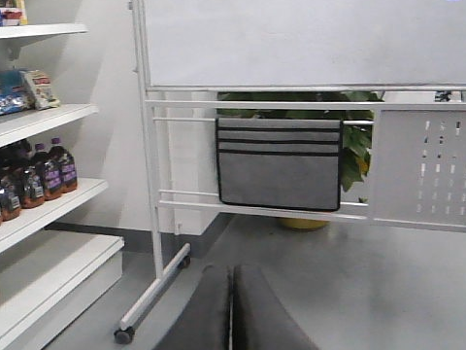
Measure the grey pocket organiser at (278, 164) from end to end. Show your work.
Actual span ≈ 38.6 cm
Edges: (218, 163), (339, 165)
Span in the image = sqrt((339 - 218)^2 + (165 - 163)^2) = 121 px
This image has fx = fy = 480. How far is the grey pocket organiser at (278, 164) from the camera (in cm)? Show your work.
Depth = focal length * actual span / span in the image = 480 * 38.6 / 121 = 153.1 cm
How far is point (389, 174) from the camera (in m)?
1.429
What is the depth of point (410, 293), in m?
1.805
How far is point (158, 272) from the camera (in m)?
1.821
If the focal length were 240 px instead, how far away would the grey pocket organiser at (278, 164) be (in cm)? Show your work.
Depth = focal length * actual span / span in the image = 240 * 38.6 / 121 = 76.6 cm
